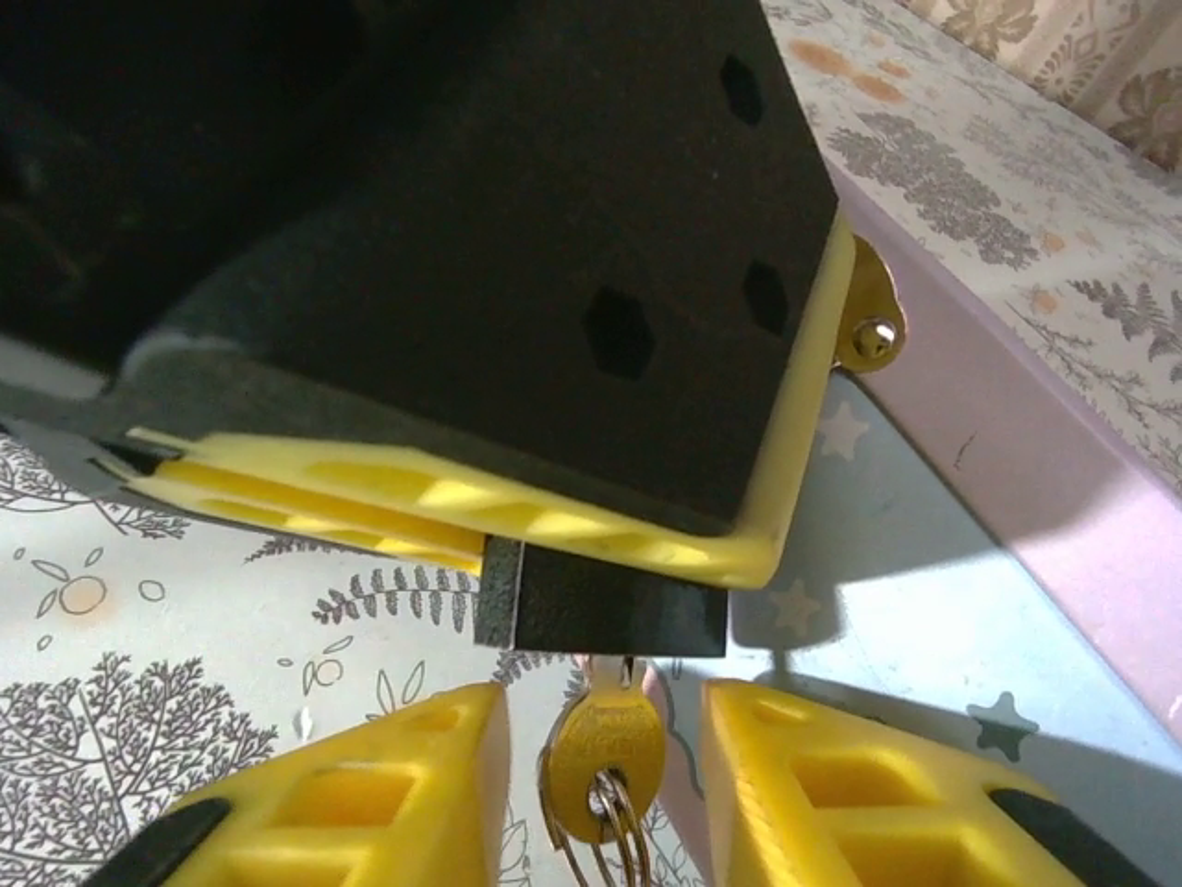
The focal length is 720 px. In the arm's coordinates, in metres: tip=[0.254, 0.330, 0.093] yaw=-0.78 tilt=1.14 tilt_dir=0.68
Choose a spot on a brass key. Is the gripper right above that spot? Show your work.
Brass key: at (601, 747)
Going straight down, the gripper lands at: (605, 717)
Offset right in the picture ~ -0.001 m
Offset up in the picture ~ -0.004 m
Picture right, in the arm's axes = (cos(yaw), sin(yaw)) = (cos(-0.78), sin(-0.78)) = (0.711, -0.703)
Picture up, in the arm's axes = (-sin(yaw), cos(yaw)) = (0.703, 0.711)
Move = offset right * picture right + offset up * picture up = -0.001 * (0.711, -0.703) + (-0.004) * (0.703, 0.711) = (-0.004, -0.002) m
Goal = tip + move = (0.254, 0.330) + (-0.004, -0.002) = (0.250, 0.328) m
Distance to move = sqrt((-0.004)**2 + (-0.002)**2) = 0.004 m
Lined up (within 0.02 m)? 0.004 < 0.02, so yes
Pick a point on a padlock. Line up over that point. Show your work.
Padlock: at (601, 601)
Going straight down, the gripper lands at: (605, 717)
Offset right in the picture ~ -0.006 m
Offset up in the picture ~ 0.004 m
Picture right, in the arm's axes = (cos(yaw), sin(yaw)) = (cos(-0.78), sin(-0.78)) = (0.711, -0.703)
Picture up, in the arm's axes = (-sin(yaw), cos(yaw)) = (0.703, 0.711)
Move = offset right * picture right + offset up * picture up = -0.006 * (0.711, -0.703) + 0.004 * (0.703, 0.711) = (-0.001, 0.007) m
Goal = tip + move = (0.254, 0.330) + (-0.001, 0.007) = (0.253, 0.337) m
Distance to move = sqrt((-0.001)**2 + 0.007**2) = 0.007 m
Lined up already (within 0.02 m)? 0.007 < 0.02, so yes
